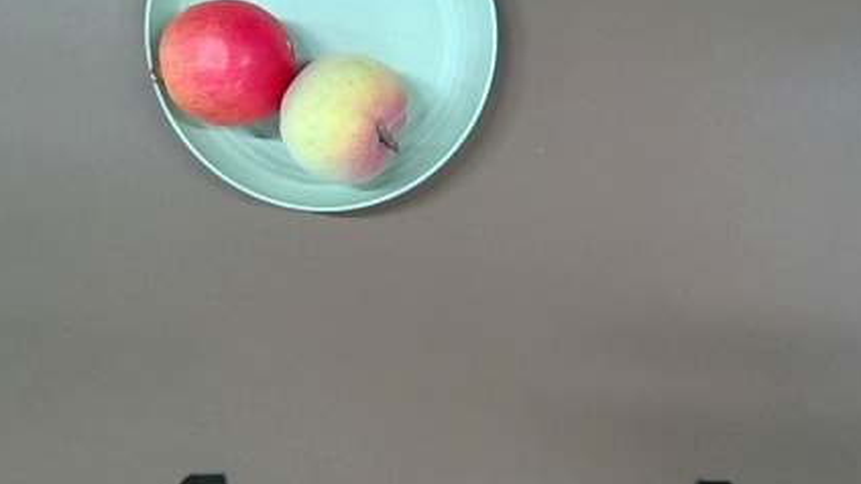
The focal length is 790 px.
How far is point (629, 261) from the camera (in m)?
0.55
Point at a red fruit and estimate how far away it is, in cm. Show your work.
Location: (226, 59)
Opposite edges: (164, 30), (284, 90)
Apparent size = √((284 - 164)² + (90 - 30)²) = 134 px
True size ≈ 7.6 cm
Depth = focal length × true size / apparent size = 790 × 7.6 / 134 = 44.8 cm
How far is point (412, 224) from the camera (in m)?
0.54
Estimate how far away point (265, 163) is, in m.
0.53
